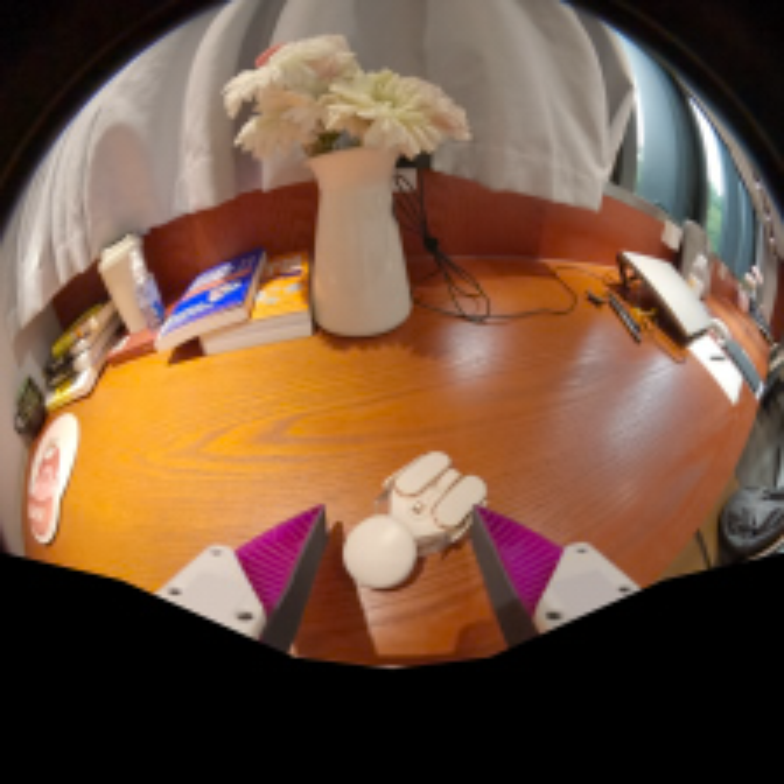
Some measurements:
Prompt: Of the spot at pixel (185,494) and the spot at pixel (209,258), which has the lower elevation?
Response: the spot at pixel (185,494)

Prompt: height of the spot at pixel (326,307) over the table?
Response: about 0.038 meters

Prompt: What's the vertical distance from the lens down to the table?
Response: about 0.216 meters

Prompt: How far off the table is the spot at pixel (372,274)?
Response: about 0.078 meters

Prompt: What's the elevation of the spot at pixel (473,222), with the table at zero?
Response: about 0.079 meters

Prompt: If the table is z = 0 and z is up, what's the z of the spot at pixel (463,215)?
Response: about 0.091 meters

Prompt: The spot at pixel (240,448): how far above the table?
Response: about 0.000 meters

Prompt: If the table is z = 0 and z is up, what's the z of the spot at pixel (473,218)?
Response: about 0.085 meters

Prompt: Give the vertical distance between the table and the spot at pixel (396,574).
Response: about 0.030 meters

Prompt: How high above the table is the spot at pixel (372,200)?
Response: about 0.159 meters

